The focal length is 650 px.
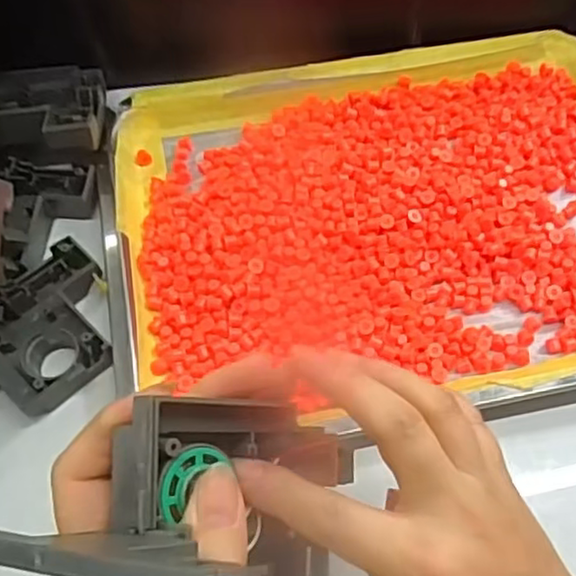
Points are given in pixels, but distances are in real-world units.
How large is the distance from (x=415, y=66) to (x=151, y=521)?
1.259 ft

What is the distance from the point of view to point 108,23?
18.01 inches

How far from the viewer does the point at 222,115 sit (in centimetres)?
46.9

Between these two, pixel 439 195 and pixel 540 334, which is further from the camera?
pixel 439 195

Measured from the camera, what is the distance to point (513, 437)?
348 millimetres

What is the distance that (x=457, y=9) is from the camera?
46.2 centimetres

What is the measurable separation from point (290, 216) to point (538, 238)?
0.152m

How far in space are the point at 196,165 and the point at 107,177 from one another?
56 mm

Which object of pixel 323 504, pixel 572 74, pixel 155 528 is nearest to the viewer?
pixel 155 528

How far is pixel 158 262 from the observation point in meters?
0.405

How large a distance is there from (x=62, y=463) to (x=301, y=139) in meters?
0.294

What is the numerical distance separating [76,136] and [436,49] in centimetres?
24.7

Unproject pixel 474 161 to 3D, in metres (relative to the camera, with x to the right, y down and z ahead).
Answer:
(0.122, -0.081, 0.423)

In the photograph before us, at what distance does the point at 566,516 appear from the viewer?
0.327 metres

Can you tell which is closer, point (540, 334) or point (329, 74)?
point (540, 334)

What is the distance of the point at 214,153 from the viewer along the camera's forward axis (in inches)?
17.64

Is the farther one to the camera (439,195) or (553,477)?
(439,195)

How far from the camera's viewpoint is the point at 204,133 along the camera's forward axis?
47.0 centimetres

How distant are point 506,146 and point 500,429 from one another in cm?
19.2

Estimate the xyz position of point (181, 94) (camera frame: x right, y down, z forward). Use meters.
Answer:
(-0.068, -0.126, 0.463)

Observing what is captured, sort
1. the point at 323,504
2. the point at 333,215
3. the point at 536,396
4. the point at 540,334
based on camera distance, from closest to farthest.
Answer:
the point at 323,504 < the point at 536,396 < the point at 540,334 < the point at 333,215

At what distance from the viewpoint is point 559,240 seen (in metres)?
0.388

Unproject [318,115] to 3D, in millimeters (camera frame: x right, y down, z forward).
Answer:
(23, -114, 458)
